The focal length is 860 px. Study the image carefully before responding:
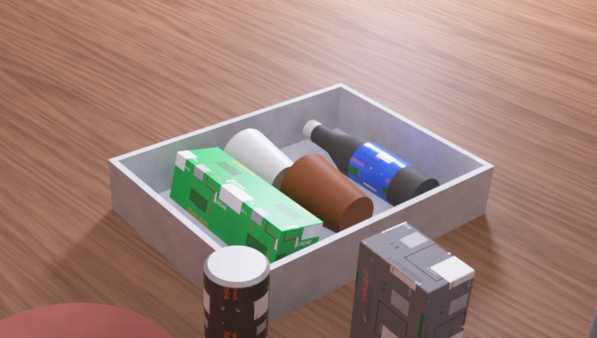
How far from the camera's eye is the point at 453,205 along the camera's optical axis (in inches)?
43.71

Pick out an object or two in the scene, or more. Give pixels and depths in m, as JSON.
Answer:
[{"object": "box", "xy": [241, 205], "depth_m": 1.026}, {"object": "bottle", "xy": [371, 165], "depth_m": 1.163}, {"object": "cup", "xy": [326, 193], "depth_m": 1.068}]

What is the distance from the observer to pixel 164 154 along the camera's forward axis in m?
1.146

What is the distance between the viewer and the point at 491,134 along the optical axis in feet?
4.480

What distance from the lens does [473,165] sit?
1151mm

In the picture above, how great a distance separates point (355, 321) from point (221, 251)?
6.11 inches

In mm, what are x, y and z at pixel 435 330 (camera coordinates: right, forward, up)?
(129, 812, -152)

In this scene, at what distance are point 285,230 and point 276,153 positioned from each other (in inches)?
7.39

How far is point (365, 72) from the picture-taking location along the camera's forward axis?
154.1cm

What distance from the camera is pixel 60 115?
4.428ft

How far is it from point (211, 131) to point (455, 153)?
1.094 feet

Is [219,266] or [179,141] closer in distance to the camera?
[219,266]

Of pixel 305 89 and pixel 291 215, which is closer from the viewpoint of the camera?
pixel 291 215

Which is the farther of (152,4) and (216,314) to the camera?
(152,4)

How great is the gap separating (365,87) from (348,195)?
0.467 metres

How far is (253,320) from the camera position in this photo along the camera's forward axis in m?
0.857

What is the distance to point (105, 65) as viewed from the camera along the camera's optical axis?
59.57 inches

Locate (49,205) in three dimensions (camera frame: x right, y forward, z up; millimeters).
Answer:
(-328, 1139, -48)
